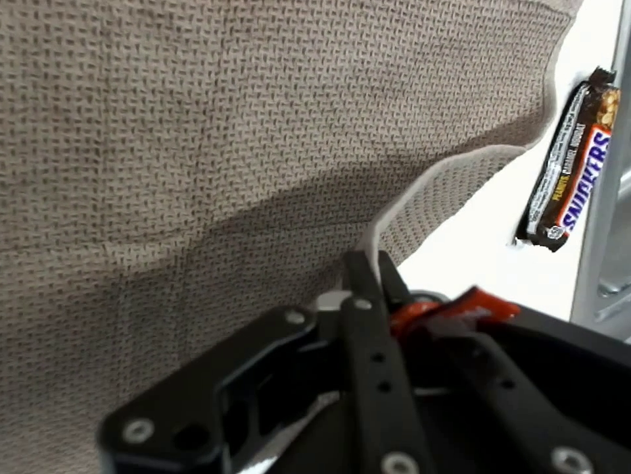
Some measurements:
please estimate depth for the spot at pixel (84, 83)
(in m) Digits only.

0.18

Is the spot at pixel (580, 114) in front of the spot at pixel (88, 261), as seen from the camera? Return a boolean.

false

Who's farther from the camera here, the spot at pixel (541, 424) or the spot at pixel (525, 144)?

spot at pixel (525, 144)

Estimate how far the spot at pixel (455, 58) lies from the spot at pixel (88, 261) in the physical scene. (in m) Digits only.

0.22

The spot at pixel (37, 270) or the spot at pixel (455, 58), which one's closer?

spot at pixel (37, 270)

